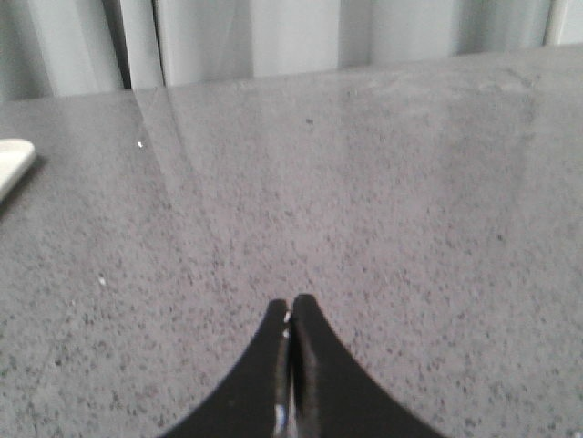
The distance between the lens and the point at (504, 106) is 44.6 cm.
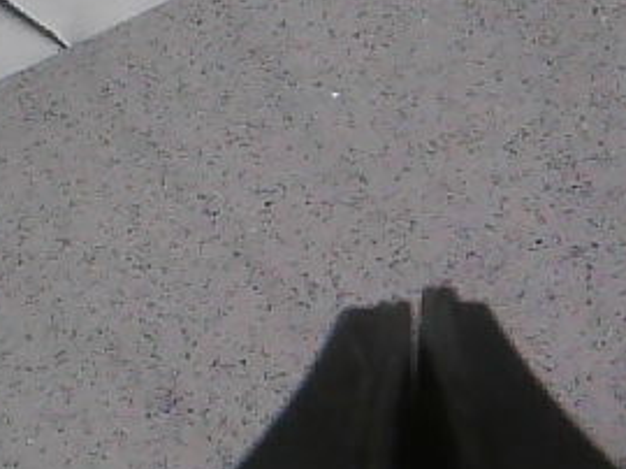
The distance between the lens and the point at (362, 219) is 52.3 cm.
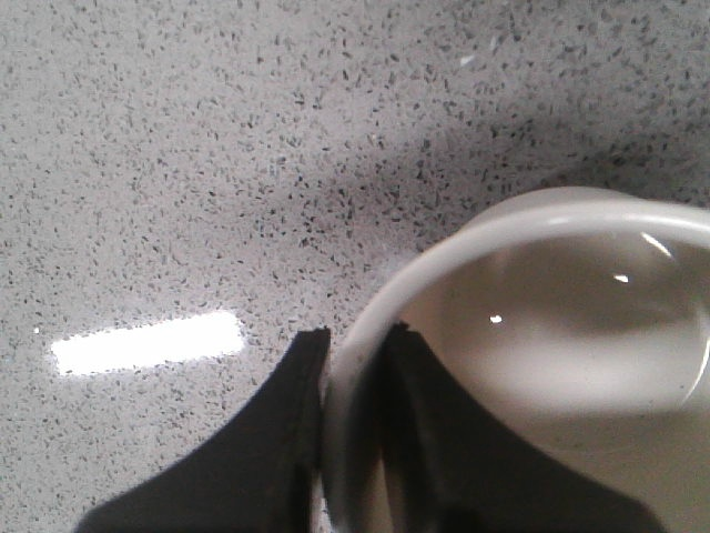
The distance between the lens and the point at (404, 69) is 17.1 cm.
